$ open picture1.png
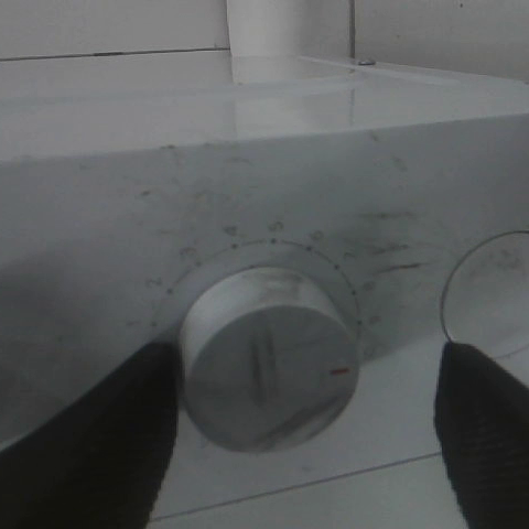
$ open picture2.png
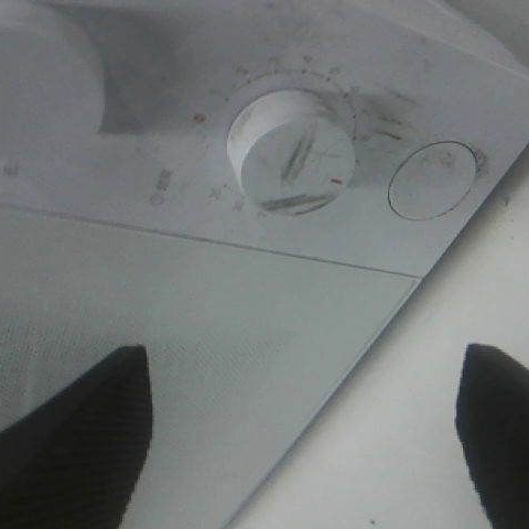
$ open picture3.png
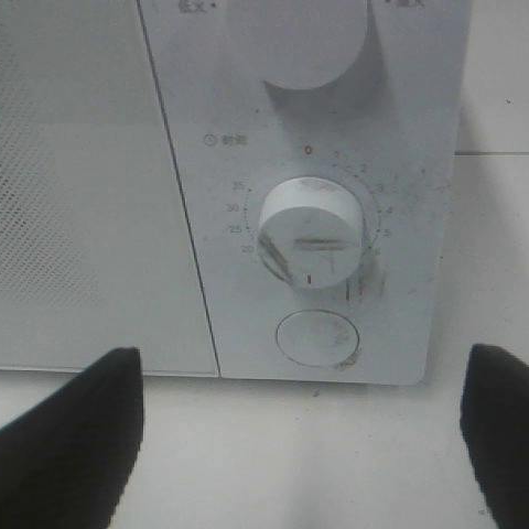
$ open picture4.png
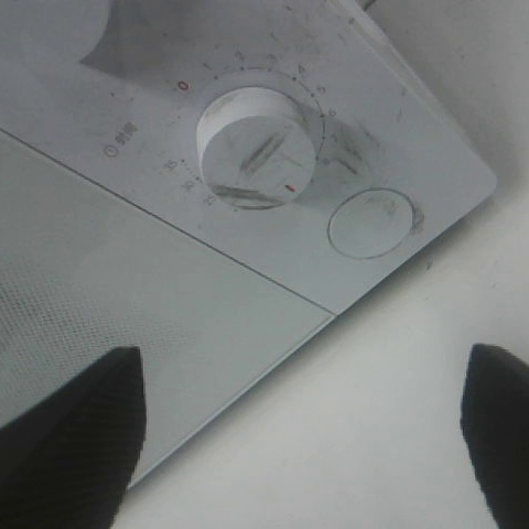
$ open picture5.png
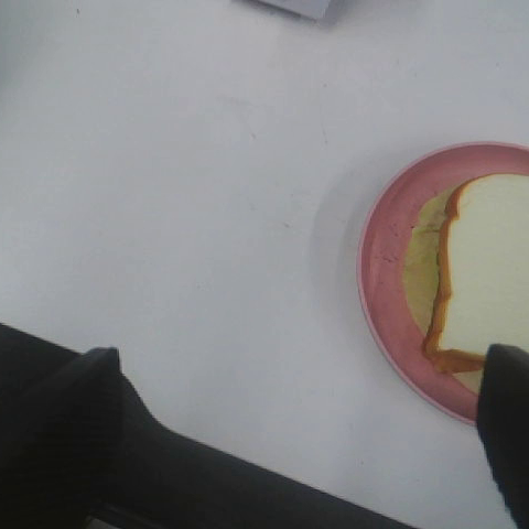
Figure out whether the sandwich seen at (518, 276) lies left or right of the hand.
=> right
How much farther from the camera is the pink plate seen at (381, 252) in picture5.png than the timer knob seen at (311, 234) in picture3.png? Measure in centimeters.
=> 23.3 cm
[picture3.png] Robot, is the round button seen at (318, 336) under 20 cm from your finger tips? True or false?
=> true
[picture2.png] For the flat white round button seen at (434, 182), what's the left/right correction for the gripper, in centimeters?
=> right: 5.1 cm
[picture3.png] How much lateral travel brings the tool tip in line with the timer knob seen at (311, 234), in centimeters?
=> right: 0.4 cm
